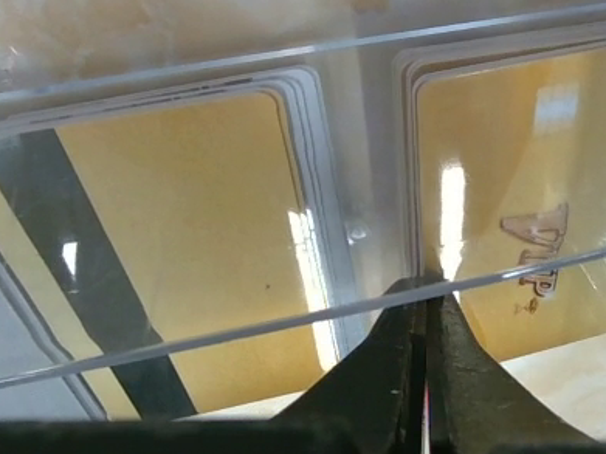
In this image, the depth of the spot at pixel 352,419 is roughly 78 mm.
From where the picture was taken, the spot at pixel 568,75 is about 120 mm away.
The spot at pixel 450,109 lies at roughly 124 mm from the camera.
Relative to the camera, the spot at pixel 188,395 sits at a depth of 178 mm.
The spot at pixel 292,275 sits 151 mm from the camera.
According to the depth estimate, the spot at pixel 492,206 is 136 mm from the camera.
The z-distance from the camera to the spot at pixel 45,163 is 129 mm.
